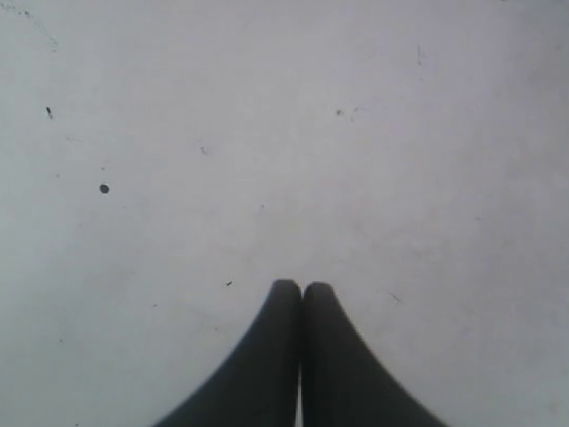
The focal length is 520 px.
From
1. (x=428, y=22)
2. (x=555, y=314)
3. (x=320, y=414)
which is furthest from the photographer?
(x=555, y=314)

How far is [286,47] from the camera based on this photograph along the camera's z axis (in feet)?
0.739

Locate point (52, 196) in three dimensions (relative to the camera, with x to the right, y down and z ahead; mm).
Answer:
(-111, -8, 256)

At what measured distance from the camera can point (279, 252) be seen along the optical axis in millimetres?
254

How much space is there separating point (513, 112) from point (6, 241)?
0.806ft

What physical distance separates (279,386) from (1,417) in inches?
11.12

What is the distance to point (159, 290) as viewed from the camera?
0.266 m

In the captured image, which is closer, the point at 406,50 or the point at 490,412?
the point at 406,50

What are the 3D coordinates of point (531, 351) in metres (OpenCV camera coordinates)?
(0.119, 0.067, 0.255)

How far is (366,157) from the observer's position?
0.775 ft

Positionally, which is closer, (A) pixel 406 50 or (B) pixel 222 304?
(A) pixel 406 50

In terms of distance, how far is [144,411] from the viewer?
0.948 feet

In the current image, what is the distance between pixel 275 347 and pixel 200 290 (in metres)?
0.181

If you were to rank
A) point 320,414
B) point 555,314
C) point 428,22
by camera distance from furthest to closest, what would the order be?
point 555,314
point 428,22
point 320,414

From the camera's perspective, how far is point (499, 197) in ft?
0.771

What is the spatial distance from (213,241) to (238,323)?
0.045 meters

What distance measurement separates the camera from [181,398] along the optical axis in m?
0.284

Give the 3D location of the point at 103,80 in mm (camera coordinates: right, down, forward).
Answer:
(-81, -60, 237)

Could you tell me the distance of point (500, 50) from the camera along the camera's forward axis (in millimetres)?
216

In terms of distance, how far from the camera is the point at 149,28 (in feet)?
0.747

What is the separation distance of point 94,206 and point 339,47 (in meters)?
0.138

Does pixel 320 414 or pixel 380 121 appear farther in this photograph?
pixel 380 121

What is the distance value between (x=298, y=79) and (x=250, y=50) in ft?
0.080
